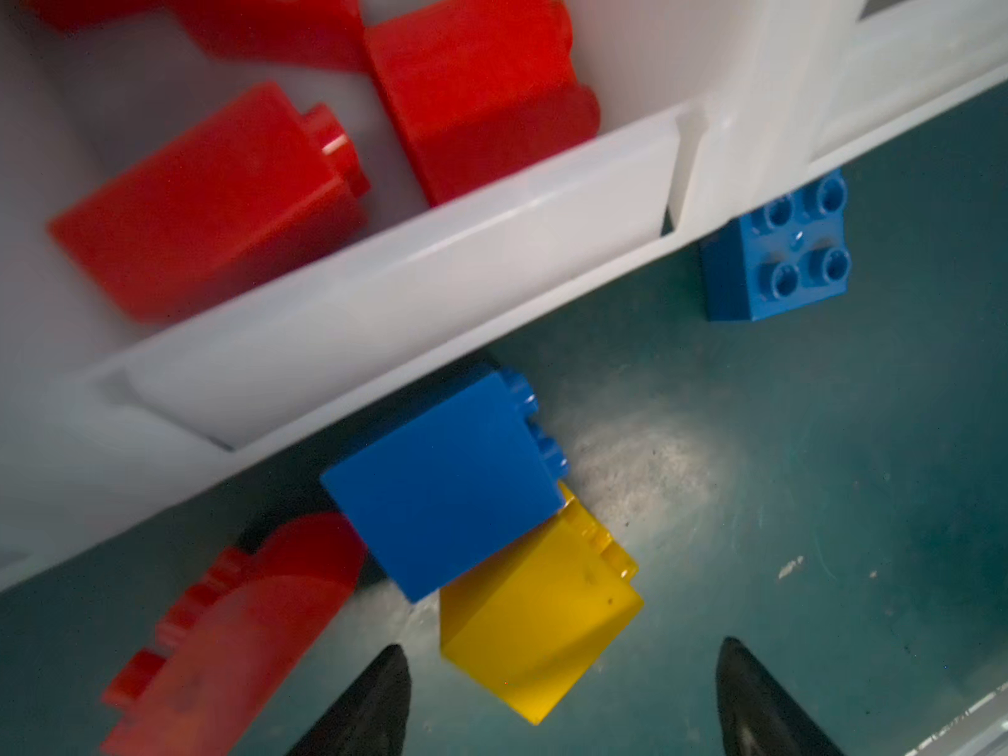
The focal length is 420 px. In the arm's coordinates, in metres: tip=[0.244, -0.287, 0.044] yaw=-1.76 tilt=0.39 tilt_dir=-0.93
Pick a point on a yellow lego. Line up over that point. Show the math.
Yellow lego: pixel (538, 615)
Going straight down, the gripper lands at: (550, 624)
Error right in the picture ≈ -0.003 m
Error up in the picture ≈ 0.003 m
Picture right, in the arm's axes = (cos(yaw), sin(yaw)) = (cos(-1.76), sin(-1.76)) = (-0.188, -0.982)
Picture up, in the arm's axes = (-sin(yaw), cos(yaw)) = (0.982, -0.188)
Move = error right · picture right + error up · picture up = -0.003 · (-0.188, -0.982) + 0.003 · (0.982, -0.188) = (0.004, 0.002) m
New position = tip + move = (0.244, -0.287) + (0.004, 0.002) = (0.248, -0.285) m
Distance to move = √(0.004² + 0.002²) = 0.004 m
Already lined up (within 0.02 m)? 0.004 < 0.02, so yes
